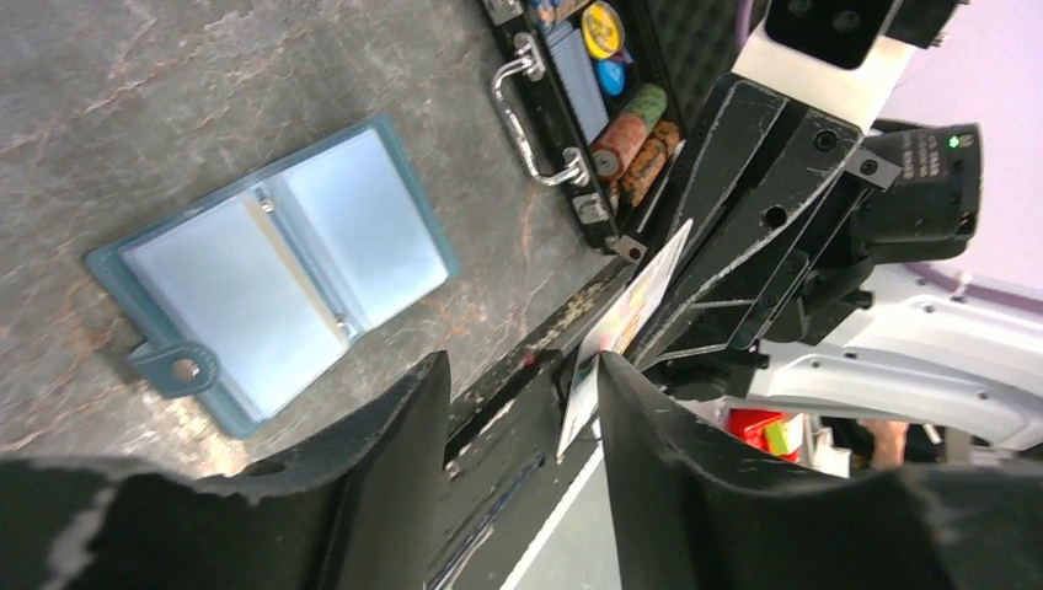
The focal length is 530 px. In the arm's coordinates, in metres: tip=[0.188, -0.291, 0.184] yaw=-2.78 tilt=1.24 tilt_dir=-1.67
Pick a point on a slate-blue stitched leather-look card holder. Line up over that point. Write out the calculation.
Slate-blue stitched leather-look card holder: at (255, 282)
Spot straight below the gripper: (249, 366)
Gap right in the image: about -0.001 m
Gap up in the image: about 0.040 m
Image right, in the arm's axes = (cos(yaw), sin(yaw)) = (cos(-2.78), sin(-2.78)) = (-0.935, -0.354)
Image up, in the arm's axes = (-sin(yaw), cos(yaw)) = (0.354, -0.935)
Move = gap right * image right + gap up * image up = -0.001 * (-0.935, -0.354) + 0.040 * (0.354, -0.935) = (0.015, -0.037) m
Goal = tip + move = (0.188, -0.291) + (0.015, -0.037) = (0.203, -0.328) m
Length of the move = sqrt(0.015^2 + (-0.037)^2) = 0.040 m
Lined up to begin with (within 0.02 m)? 0.040 >= 0.02, so no
